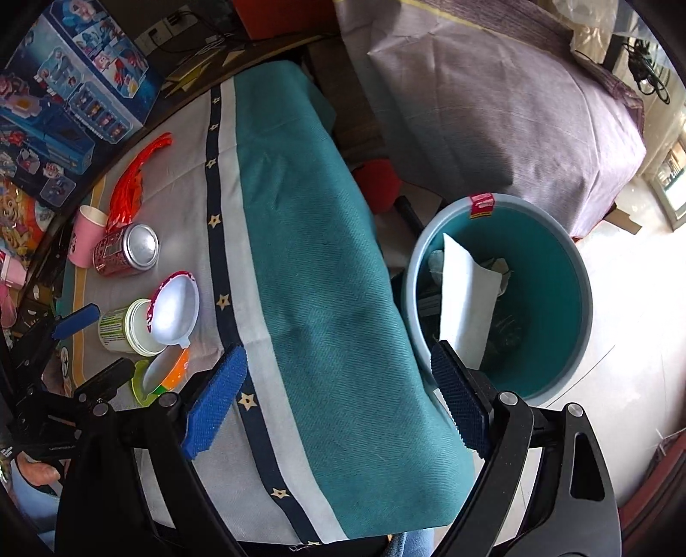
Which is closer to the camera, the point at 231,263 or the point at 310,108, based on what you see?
the point at 231,263

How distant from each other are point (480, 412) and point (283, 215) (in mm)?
217

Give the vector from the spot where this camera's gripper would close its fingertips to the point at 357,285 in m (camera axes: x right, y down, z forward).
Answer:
(0.013, -0.030, 0.071)

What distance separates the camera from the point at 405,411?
0.549 ft

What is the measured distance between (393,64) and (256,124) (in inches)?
9.27

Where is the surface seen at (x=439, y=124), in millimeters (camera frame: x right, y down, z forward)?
(134, -203, 291)

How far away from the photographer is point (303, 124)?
0.879ft

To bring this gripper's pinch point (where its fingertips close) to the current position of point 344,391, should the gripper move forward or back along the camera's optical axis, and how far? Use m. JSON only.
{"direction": "forward", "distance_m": 0.051}

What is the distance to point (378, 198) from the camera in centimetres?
67.1

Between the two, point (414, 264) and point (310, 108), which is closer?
point (414, 264)

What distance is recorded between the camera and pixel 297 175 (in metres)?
0.24

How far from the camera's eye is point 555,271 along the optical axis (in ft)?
0.83

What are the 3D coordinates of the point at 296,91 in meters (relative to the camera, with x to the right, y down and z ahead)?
(-0.059, -0.258, 0.300)

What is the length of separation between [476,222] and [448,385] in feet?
0.84

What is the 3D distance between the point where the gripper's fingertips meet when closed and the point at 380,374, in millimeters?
67

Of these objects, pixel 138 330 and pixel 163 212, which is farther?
pixel 163 212

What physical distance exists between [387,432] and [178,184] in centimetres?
36.4

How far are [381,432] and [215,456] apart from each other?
15.3cm

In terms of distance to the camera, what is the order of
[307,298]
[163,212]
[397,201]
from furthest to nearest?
[397,201]
[163,212]
[307,298]

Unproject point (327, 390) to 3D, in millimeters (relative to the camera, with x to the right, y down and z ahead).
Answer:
(-9, 85, 183)

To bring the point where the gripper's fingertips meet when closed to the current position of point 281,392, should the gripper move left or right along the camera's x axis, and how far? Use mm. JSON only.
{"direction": "left", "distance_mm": 47}

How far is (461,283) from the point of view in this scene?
0.27 metres

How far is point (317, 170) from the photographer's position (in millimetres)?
241

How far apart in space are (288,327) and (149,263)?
0.622 feet

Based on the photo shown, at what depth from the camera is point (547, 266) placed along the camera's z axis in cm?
26.5

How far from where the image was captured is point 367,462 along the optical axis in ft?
0.53

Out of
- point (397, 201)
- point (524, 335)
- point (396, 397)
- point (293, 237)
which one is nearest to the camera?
point (396, 397)
